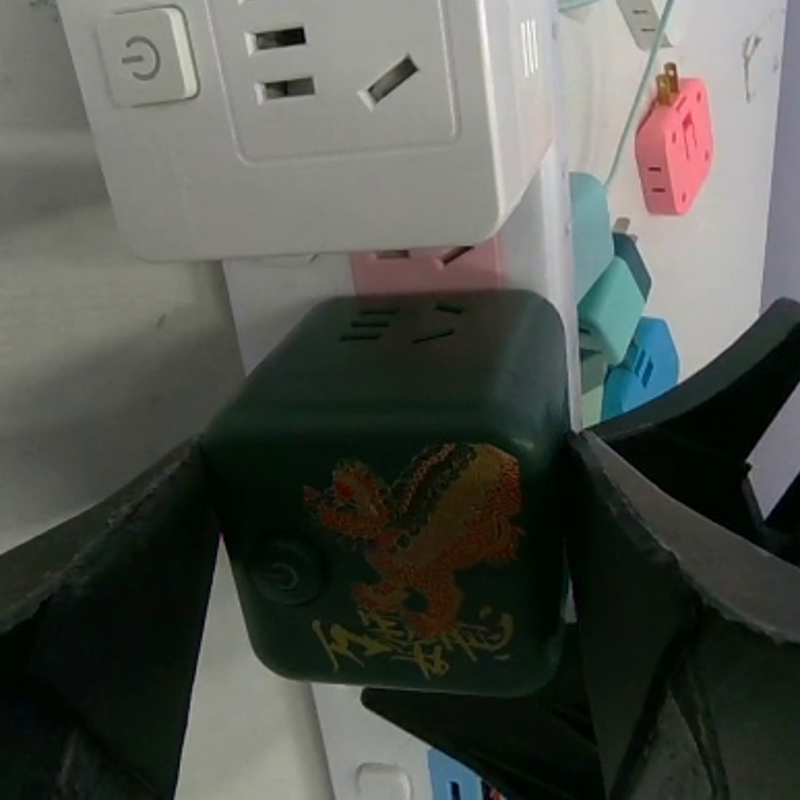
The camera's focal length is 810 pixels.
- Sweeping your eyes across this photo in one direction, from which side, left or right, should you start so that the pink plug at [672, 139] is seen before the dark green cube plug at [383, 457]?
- Right.
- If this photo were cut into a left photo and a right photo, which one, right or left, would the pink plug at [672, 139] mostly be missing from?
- Left.
